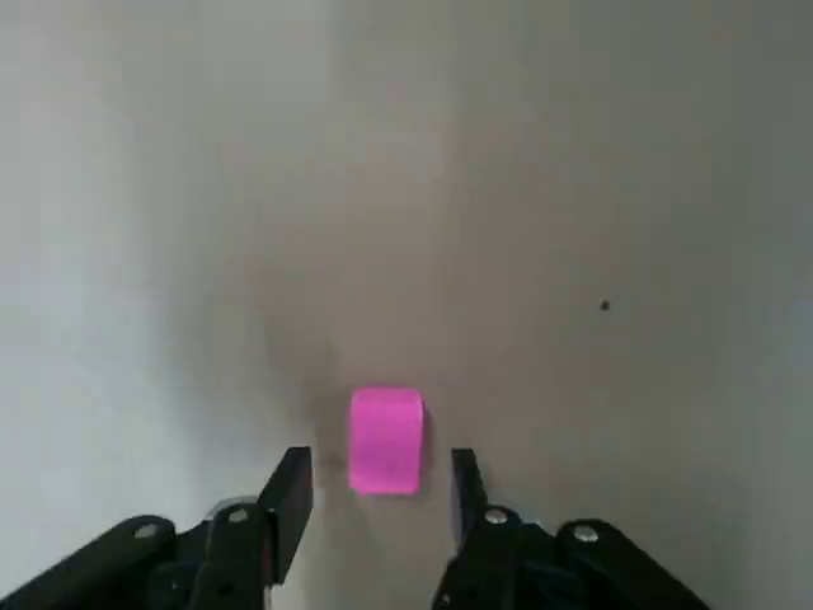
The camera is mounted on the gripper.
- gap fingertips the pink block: 0.02 metres.
